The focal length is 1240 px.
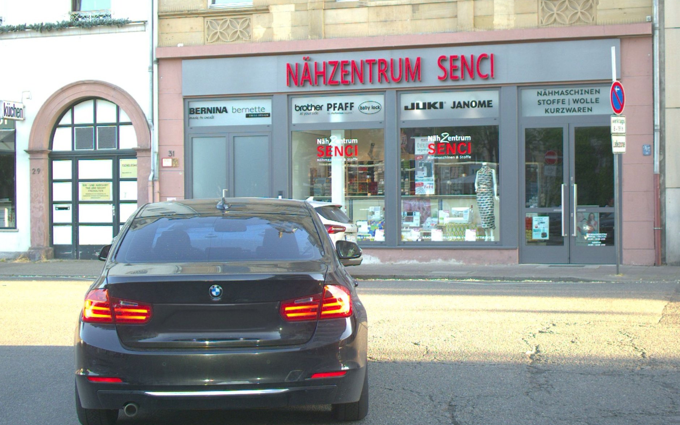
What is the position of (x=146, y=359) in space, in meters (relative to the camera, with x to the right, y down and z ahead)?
(-1.05, 0.79, 6.71)

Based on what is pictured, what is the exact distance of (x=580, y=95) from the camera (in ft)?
79.2

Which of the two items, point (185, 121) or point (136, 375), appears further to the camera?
point (185, 121)

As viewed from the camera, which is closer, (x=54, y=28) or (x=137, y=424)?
(x=137, y=424)

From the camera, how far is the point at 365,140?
25603 millimetres

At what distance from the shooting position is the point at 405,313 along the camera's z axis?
47.0ft

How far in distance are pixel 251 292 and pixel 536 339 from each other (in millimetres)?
5465

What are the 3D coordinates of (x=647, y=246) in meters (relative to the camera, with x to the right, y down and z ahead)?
(5.88, 0.65, 23.68)

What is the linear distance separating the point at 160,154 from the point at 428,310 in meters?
13.6

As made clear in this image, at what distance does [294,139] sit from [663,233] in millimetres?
7766

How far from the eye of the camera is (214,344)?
22.1 ft

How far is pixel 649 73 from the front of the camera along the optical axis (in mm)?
23634

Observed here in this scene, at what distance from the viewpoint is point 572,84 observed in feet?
79.1

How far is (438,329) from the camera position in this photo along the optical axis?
41.4 feet

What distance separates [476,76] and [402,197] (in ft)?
9.43

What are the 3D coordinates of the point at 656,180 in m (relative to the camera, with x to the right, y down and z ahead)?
(6.04, -0.60, 23.63)

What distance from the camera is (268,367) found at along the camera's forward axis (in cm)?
676

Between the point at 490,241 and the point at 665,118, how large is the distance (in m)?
4.53

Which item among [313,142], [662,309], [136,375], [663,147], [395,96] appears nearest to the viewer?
[136,375]

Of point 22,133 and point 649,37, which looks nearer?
point 649,37

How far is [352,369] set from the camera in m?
6.80

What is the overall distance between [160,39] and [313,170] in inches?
173

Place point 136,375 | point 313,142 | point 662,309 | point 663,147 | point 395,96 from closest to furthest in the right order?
point 136,375 → point 662,309 → point 663,147 → point 395,96 → point 313,142
